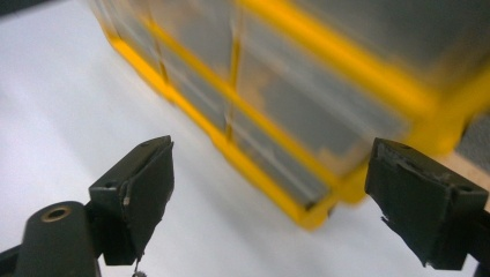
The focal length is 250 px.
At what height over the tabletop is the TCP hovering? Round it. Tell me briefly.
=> I'd estimate 20 centimeters.
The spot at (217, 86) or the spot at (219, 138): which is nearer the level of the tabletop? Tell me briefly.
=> It's the spot at (219, 138).
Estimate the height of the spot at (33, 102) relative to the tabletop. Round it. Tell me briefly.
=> It's 0 centimeters up.
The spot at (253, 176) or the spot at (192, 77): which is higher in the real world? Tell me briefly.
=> It's the spot at (192, 77).
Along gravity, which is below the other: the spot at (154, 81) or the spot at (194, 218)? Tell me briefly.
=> The spot at (194, 218) is lower.
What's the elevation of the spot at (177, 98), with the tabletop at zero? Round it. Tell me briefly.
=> Its height is 2 centimeters.
